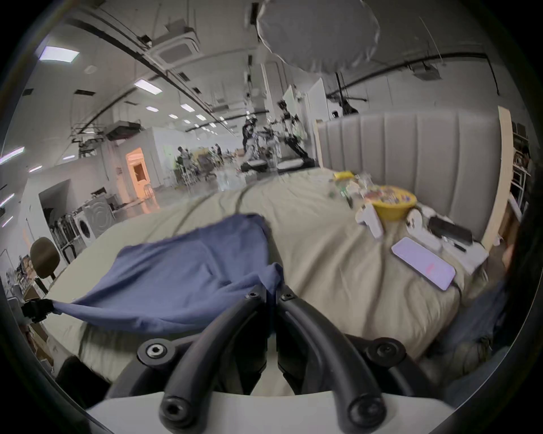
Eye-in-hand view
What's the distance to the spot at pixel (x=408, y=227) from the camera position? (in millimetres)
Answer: 329 mm
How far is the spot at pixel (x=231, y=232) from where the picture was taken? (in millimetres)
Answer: 459 mm
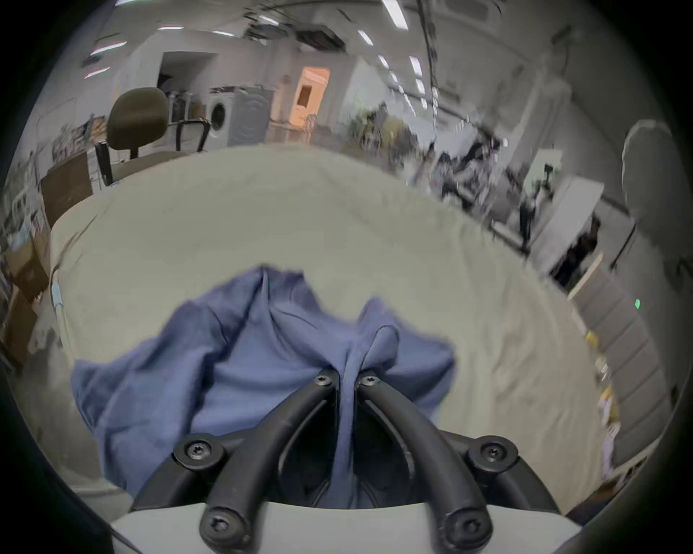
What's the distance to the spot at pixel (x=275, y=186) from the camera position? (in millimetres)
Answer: 396 mm
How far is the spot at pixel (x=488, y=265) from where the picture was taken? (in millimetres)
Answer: 491 mm
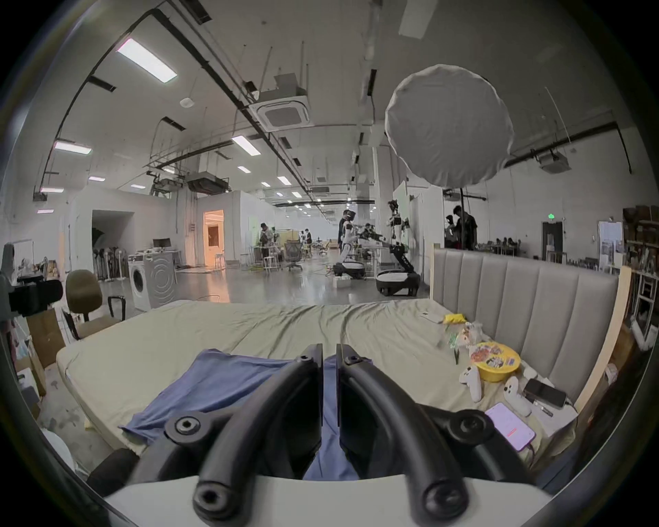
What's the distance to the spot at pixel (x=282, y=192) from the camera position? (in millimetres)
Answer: 7678 mm
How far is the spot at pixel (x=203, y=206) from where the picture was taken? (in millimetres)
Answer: 6839 mm
